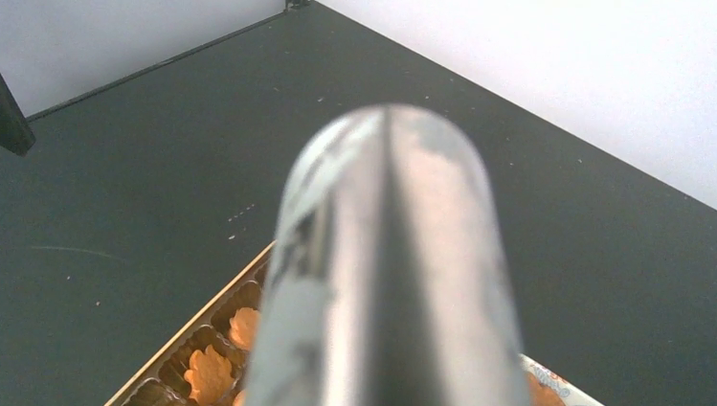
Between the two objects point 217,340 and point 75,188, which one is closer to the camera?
point 217,340

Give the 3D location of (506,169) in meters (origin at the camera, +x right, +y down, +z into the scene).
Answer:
(0.174, -0.040, 0.481)

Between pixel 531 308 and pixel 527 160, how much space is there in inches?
7.88

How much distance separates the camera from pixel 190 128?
1.546ft

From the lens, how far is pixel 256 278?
0.311 metres

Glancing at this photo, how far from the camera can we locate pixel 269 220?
1.315 feet

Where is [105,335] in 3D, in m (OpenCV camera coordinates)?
(-0.193, 0.101, 0.316)

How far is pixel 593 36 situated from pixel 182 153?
484 millimetres

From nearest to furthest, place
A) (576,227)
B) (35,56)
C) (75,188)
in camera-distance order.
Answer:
(75,188), (576,227), (35,56)

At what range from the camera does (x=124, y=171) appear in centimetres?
42.2

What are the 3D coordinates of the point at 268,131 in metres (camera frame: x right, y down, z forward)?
(-0.104, -0.083, 0.481)

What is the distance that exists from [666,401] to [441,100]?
0.398 meters

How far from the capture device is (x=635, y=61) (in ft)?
1.507

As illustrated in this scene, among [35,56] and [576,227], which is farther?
[35,56]

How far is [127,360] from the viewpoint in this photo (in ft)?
1.006

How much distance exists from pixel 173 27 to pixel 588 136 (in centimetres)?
59.8

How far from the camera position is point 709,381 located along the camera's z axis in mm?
341

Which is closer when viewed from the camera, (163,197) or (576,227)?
(163,197)

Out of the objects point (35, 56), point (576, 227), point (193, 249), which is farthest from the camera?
point (35, 56)

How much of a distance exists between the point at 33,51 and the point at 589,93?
0.667 metres

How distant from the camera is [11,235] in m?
0.364

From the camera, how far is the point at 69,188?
402 mm

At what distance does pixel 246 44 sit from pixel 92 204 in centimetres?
31.8
